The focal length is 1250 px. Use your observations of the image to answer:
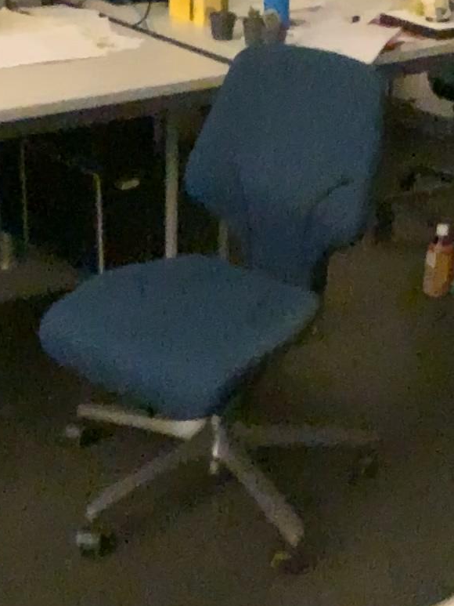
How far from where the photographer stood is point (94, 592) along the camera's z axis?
226cm

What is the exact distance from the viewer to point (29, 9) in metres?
3.38

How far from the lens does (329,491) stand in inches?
101

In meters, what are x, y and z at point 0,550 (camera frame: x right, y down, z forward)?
(-0.43, 0.46, 2.36)

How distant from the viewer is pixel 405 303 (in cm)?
343

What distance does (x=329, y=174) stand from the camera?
2395 mm

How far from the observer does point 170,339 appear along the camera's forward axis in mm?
2255

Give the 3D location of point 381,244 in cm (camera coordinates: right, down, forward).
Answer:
(47, -18, 382)

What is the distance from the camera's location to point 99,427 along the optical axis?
277 centimetres

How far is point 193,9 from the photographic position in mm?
3229

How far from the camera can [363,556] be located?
2383mm
